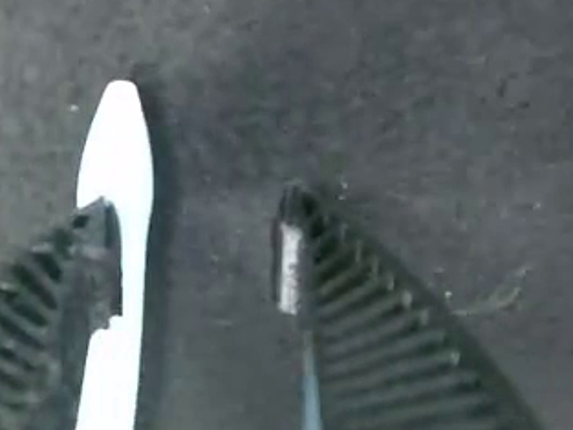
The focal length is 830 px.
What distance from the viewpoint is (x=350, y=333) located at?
10.3cm

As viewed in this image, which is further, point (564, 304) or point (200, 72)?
point (564, 304)

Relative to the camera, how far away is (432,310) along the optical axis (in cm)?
10.7

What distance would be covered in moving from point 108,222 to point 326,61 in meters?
0.041

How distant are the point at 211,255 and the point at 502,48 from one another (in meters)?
0.055

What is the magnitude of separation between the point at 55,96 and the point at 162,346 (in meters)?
0.053

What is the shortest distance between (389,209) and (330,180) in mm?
11

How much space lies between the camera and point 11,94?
4.62 inches

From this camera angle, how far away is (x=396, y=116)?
0.405 feet

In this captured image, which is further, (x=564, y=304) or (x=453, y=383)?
(x=564, y=304)

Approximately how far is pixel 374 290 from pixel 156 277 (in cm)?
4.4

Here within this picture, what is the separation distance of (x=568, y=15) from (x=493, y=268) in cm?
4.4

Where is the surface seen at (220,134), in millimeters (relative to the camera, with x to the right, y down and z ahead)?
(-10, -12, 124)

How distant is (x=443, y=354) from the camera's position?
10.1 cm

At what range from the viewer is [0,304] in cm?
10.3

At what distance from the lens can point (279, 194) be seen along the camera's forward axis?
131 millimetres

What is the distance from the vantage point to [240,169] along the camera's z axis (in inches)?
5.01

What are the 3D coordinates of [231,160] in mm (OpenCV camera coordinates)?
(-8, -8, 126)

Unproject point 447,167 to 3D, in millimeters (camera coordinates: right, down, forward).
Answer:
(24, -7, 129)

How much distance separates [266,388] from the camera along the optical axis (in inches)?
6.19

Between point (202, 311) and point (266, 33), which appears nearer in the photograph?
point (266, 33)
